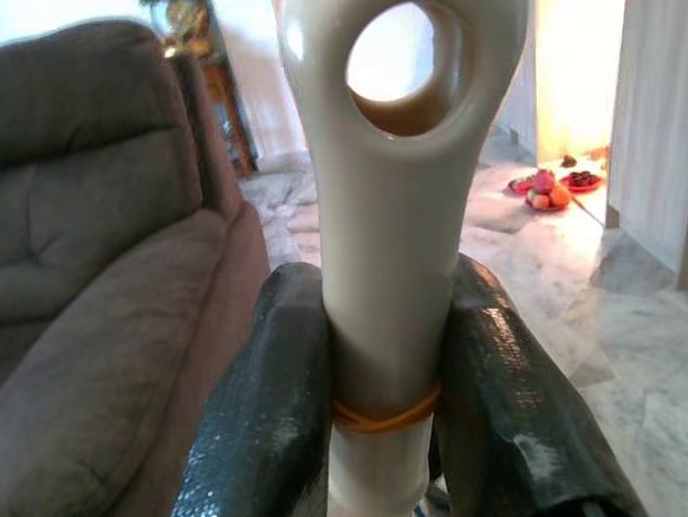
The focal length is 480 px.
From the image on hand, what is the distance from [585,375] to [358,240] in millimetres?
1224

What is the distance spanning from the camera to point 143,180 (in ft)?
3.04

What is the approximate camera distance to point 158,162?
93.6cm

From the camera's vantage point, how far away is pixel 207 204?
3.466 ft

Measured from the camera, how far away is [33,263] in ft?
3.12

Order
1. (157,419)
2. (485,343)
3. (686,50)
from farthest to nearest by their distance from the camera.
1. (686,50)
2. (157,419)
3. (485,343)

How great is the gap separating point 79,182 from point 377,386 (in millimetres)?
1002

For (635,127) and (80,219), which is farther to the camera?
(635,127)

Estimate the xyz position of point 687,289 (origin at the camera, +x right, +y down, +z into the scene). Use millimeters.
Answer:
(929, 83, 1302)

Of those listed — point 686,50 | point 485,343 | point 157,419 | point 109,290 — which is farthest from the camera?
point 686,50

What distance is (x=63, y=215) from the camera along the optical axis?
92.6 cm

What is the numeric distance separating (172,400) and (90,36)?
0.69m

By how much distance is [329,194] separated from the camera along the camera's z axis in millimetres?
64

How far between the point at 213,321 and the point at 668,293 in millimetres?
1202

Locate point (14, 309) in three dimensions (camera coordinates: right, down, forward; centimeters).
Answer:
(-66.0, 10.2, 96.4)

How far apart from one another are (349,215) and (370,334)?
0.02 metres

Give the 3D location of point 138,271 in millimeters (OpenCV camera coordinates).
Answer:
(-356, 23, 835)

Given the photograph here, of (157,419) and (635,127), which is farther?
(635,127)

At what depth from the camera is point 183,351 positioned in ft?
2.40

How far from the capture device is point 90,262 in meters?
0.93

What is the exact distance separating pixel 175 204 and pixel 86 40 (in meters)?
0.33

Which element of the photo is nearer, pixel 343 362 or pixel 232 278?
pixel 343 362

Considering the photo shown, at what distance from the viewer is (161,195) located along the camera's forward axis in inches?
37.03
